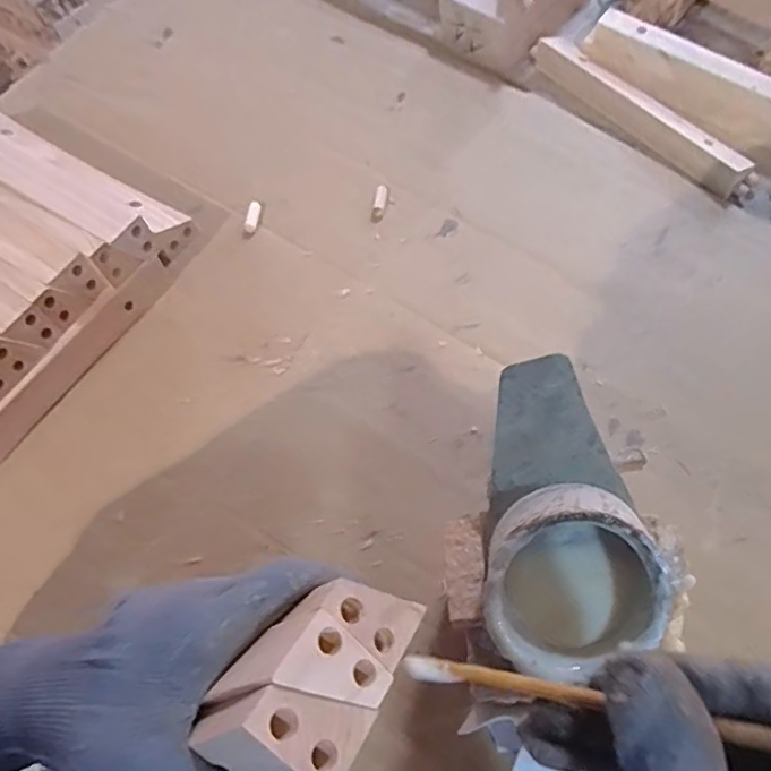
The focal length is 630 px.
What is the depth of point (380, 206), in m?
0.596
